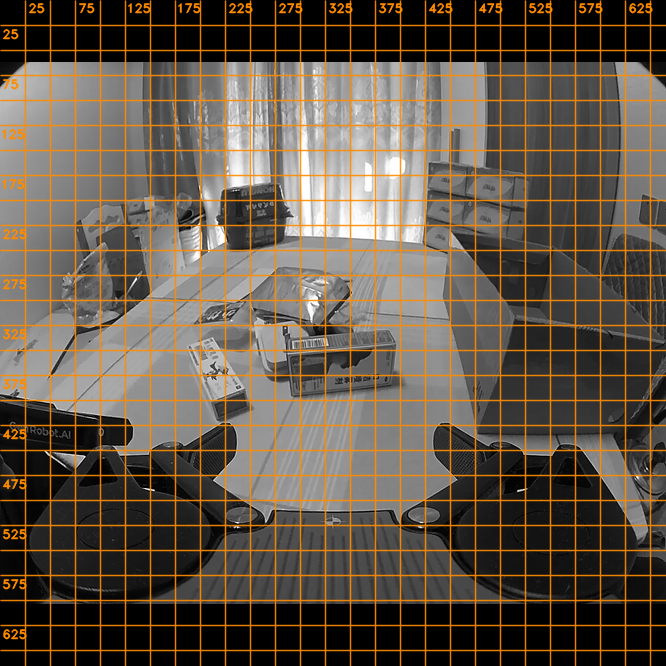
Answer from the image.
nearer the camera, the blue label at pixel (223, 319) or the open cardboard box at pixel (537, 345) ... the open cardboard box
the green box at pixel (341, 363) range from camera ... 32.8 centimeters
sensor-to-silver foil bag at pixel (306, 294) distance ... 39.0 centimeters
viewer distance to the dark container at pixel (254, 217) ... 76.5 centimeters
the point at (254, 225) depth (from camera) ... 78.2 centimeters
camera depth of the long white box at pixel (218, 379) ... 32.4 centimeters
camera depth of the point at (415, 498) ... 23.3 centimeters
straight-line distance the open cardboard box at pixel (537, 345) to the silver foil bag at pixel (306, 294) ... 27.4 centimeters
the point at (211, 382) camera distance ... 31.9 centimeters
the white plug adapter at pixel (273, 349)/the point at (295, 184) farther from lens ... the point at (295, 184)
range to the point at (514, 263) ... 48.3 centimeters
